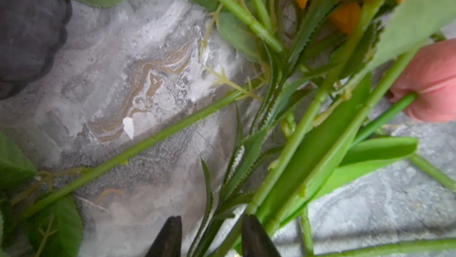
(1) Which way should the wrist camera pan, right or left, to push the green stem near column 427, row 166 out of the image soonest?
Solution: left
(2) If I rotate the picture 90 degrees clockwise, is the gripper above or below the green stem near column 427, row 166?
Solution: above
